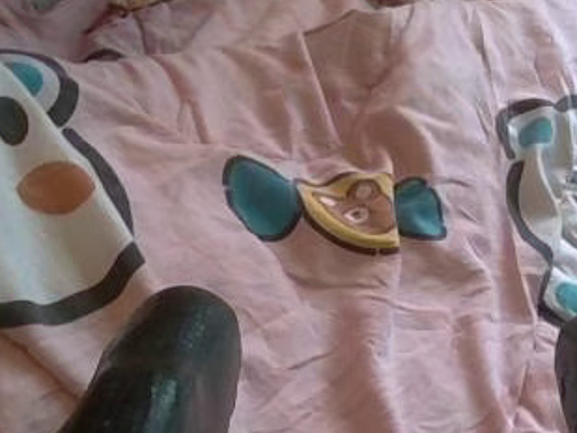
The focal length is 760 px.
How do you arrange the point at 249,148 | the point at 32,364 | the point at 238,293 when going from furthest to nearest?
the point at 249,148, the point at 238,293, the point at 32,364

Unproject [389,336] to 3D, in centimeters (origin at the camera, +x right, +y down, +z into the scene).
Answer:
(5.2, 6.3, 39.0)

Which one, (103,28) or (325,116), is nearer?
(325,116)

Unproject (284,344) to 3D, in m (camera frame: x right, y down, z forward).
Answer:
(-0.002, 0.063, 0.365)

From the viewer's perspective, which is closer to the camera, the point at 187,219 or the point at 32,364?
the point at 32,364

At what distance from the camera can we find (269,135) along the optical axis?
467 millimetres

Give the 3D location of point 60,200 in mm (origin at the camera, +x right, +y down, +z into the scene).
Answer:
(-100, -6, 341)

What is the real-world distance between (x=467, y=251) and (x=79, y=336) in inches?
9.38

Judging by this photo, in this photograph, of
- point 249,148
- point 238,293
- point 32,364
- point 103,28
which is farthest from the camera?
point 103,28

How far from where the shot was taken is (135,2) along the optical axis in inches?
24.32

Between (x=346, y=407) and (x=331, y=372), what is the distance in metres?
0.02

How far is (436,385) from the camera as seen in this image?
38.0 centimetres

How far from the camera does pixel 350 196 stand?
0.44 meters

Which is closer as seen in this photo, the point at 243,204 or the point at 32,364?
the point at 32,364

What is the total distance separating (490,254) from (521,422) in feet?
0.37

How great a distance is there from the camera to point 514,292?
442mm

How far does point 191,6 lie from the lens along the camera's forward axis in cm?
61.3

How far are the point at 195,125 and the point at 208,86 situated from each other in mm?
47

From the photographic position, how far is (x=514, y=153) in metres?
0.51

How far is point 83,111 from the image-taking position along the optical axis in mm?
403

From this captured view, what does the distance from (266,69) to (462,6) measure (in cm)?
19.3

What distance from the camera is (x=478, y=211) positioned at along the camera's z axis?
469mm

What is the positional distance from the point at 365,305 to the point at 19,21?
357 millimetres
